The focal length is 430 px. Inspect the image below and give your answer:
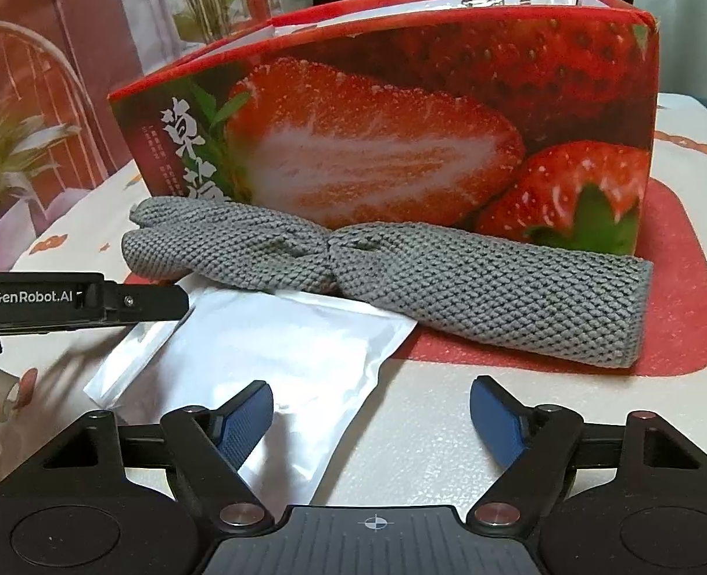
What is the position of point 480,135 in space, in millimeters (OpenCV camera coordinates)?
(54, -66, 174)

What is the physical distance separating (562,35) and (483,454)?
0.161 meters

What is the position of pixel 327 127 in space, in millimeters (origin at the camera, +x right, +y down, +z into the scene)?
(-13, -76, 197)

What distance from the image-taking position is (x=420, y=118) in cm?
17.8

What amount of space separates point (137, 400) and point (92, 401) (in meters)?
0.058

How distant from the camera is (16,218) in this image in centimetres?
40.1

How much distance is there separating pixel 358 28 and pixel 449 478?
18.0 centimetres

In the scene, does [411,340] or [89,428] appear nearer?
[89,428]

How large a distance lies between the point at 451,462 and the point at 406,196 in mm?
125

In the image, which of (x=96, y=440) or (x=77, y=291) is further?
(x=77, y=291)

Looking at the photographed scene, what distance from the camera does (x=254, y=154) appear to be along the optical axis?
0.735 feet

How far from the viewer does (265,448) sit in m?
0.161

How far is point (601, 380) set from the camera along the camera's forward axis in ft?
0.502

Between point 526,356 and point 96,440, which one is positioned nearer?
point 96,440

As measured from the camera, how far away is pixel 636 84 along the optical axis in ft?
0.428

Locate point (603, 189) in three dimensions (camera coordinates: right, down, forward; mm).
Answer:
(111, -44, 168)

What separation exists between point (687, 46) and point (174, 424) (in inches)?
47.11

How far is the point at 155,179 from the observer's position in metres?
0.267

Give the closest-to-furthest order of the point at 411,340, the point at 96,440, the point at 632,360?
the point at 96,440 < the point at 632,360 < the point at 411,340

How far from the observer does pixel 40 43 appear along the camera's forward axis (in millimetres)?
371

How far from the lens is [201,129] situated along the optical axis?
0.737ft

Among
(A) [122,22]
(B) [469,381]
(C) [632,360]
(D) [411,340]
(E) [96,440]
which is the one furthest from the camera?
(A) [122,22]

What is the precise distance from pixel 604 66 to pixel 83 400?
0.307 meters
